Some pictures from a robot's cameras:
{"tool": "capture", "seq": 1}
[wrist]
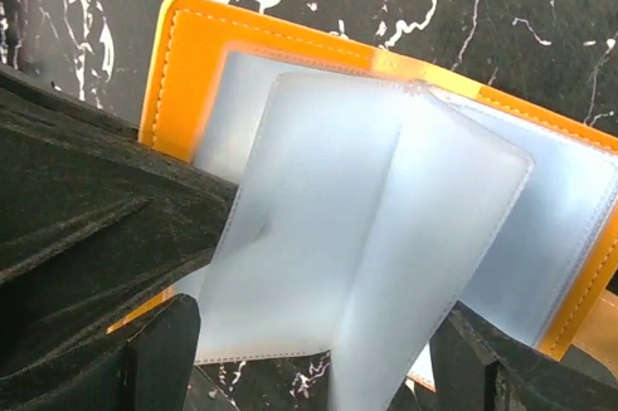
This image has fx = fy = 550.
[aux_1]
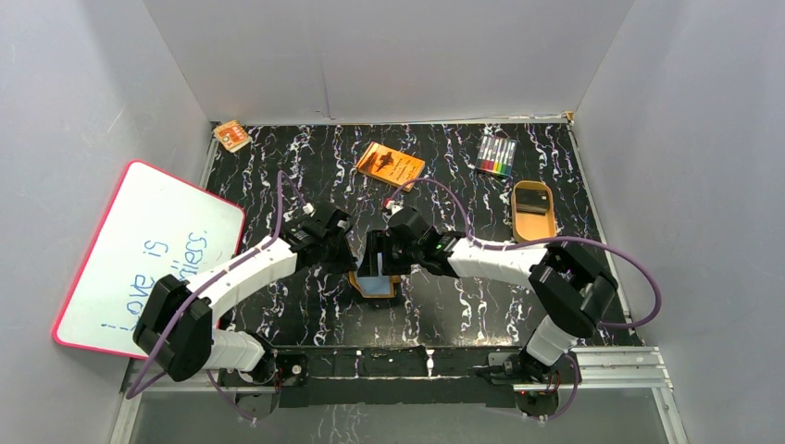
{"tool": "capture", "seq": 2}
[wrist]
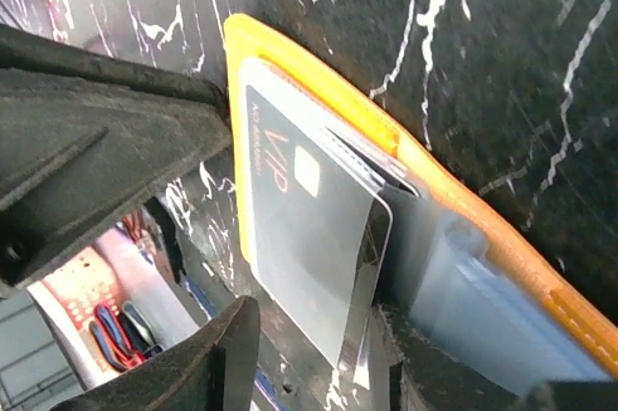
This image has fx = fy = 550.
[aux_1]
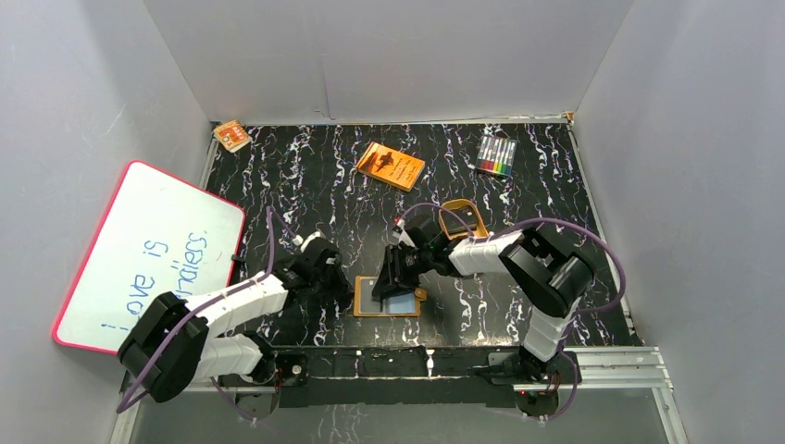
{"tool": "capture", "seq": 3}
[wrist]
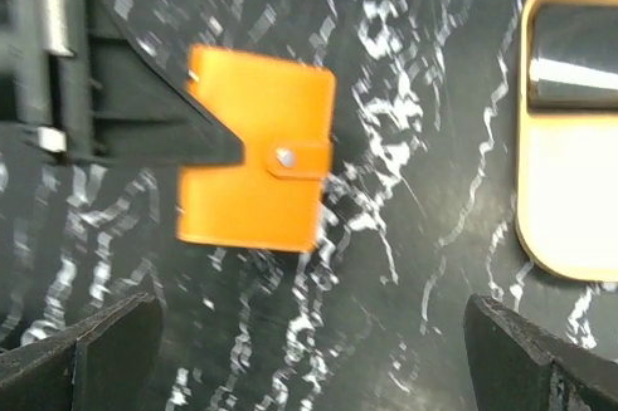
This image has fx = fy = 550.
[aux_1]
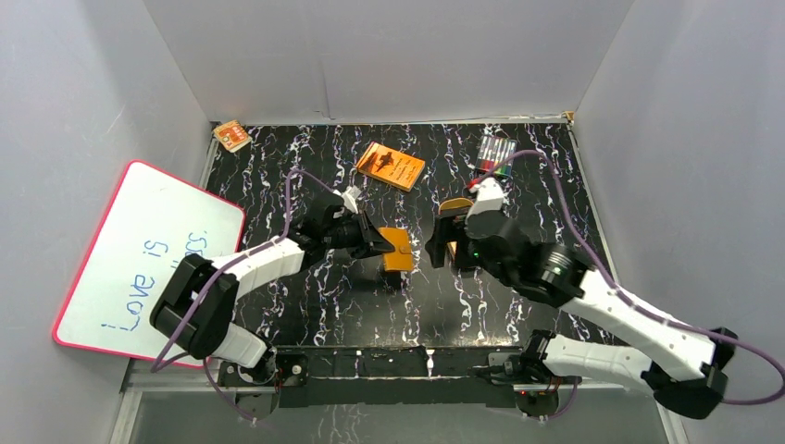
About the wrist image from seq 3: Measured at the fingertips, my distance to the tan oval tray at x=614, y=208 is 0.270 m.
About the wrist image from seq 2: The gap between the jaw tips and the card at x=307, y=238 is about 0.019 m.
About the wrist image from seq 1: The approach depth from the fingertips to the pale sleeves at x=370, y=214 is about 0.018 m.
